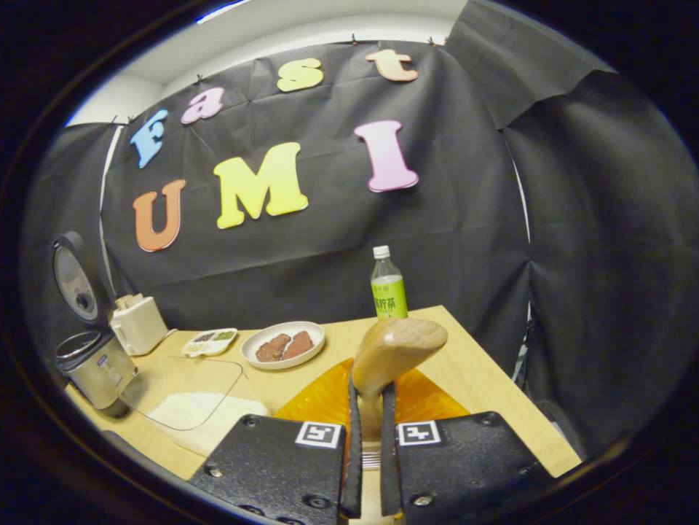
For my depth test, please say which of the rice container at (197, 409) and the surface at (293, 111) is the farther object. The surface at (293, 111)
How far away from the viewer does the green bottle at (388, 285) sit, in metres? 0.401 metres
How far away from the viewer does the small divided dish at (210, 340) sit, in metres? 0.537 metres
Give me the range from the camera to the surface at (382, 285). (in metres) 0.405 metres
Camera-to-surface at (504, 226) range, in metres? 0.630 metres
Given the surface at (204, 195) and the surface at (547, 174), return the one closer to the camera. The surface at (547, 174)
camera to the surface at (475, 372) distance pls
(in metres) 0.261 metres
